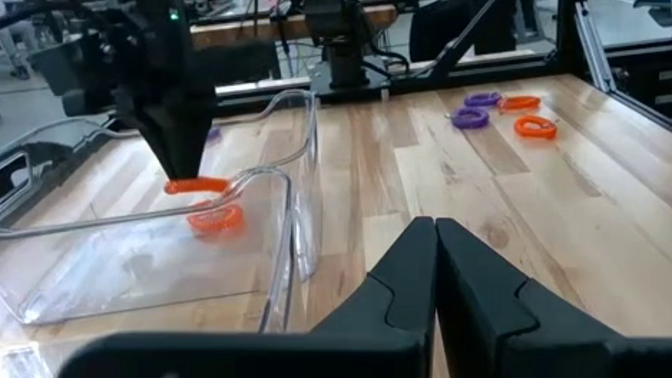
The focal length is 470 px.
How far ahead of your fingertips is the orange spring keychain @ column 225, row 219, counting only the way the gripper faces? Answer: roughly 11.7 in
Which direction, left or right, aligns the end effector with the orange spring keychain @ column 225, row 219? Answer: left
